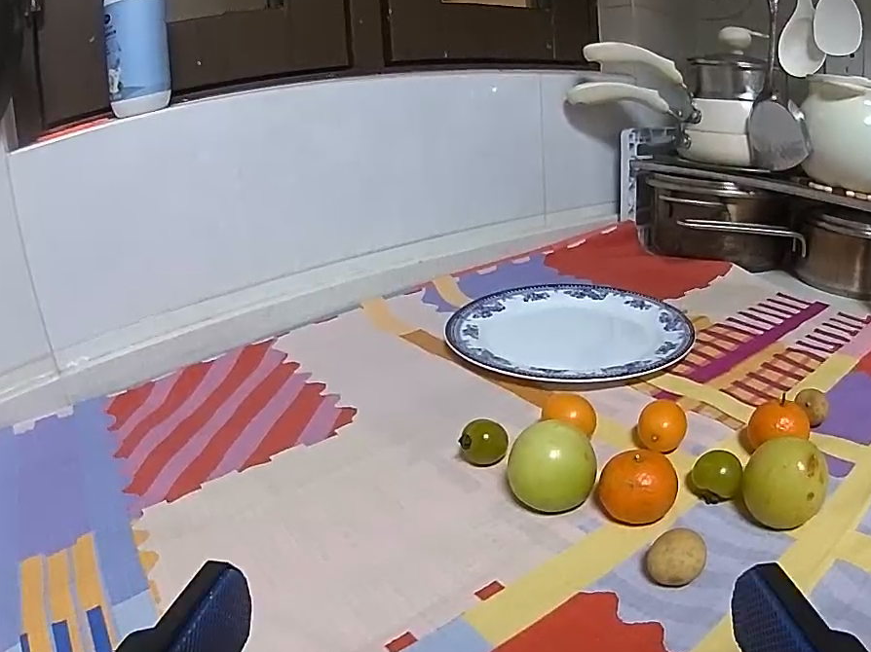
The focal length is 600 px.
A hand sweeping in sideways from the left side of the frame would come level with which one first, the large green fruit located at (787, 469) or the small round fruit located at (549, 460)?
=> the small round fruit
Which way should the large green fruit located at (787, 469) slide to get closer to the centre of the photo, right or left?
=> left
